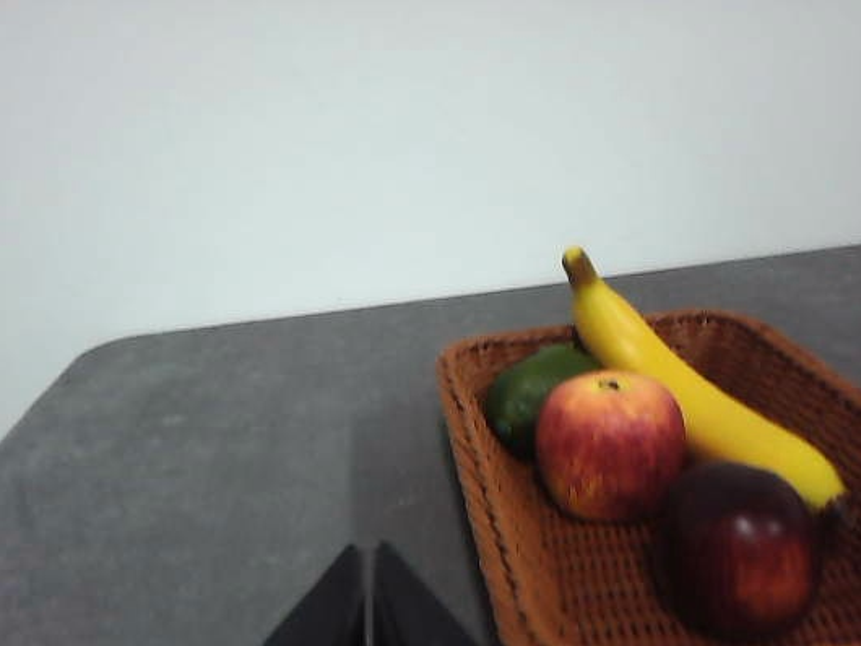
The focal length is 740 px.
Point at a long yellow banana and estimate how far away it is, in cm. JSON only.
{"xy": [694, 400], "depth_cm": 37.8}
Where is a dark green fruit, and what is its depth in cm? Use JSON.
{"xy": [528, 393], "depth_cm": 40.1}
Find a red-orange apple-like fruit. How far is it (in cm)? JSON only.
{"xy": [610, 442], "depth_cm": 33.3}
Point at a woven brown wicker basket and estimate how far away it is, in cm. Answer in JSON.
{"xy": [553, 640], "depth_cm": 23.3}
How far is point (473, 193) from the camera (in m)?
0.706
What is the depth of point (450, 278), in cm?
74.1
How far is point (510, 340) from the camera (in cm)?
46.9
